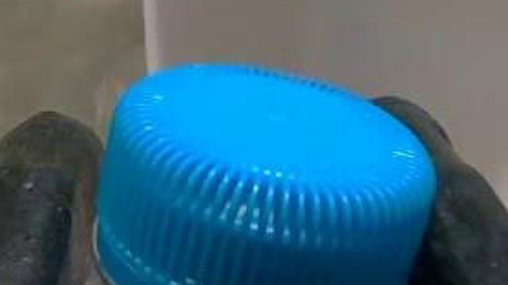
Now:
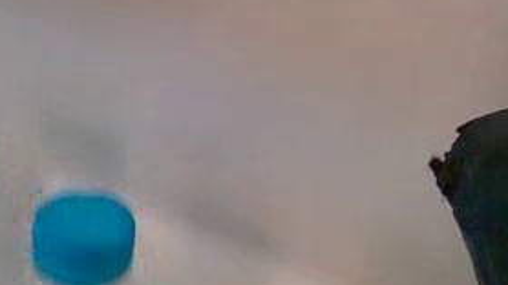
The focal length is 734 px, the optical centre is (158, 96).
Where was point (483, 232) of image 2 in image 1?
on the gripper
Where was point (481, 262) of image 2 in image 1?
on the gripper
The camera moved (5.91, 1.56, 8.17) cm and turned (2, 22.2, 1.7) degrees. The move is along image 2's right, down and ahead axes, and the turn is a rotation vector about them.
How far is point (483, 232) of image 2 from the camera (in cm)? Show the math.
Same point in image 1: it moves with the camera, so can't triangulate
Depth by eye ≈ 9.3 cm
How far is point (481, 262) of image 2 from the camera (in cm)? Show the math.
Same point in image 1: it moves with the camera, so can't triangulate
Depth by eye ≈ 9.5 cm
